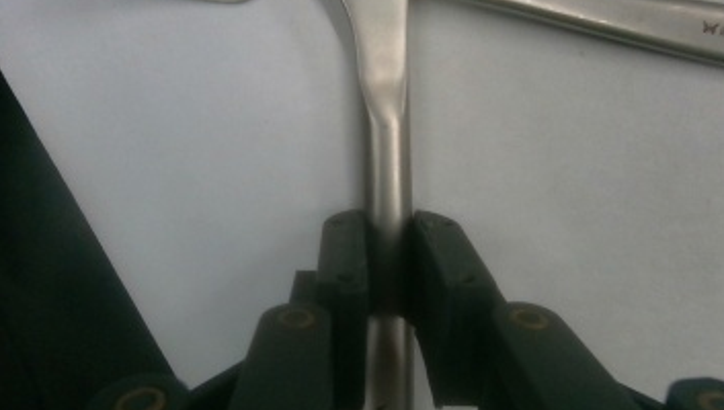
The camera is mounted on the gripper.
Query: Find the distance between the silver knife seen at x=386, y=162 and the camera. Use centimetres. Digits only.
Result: 9.6
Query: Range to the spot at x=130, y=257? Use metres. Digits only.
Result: 0.108
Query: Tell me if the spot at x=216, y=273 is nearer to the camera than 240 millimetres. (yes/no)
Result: yes
